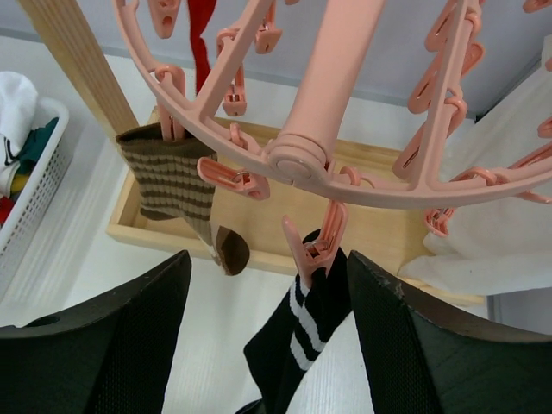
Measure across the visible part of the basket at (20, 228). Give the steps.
Physical size ≈ 28.8 cm
Edges: (8, 286), (62, 104)
Size in the image = √((62 - 8)² + (286 - 104)²) = 190 px
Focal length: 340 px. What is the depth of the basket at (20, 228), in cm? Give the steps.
Depth = focal length × physical size / size in the image = 340 × 28.8 / 190 = 51.5 cm
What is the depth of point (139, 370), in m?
0.093
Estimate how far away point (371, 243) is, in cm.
56.3
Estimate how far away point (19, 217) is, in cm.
44.8
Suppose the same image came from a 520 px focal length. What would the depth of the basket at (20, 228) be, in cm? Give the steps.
Depth = focal length × physical size / size in the image = 520 × 28.8 / 190 = 78.8 cm
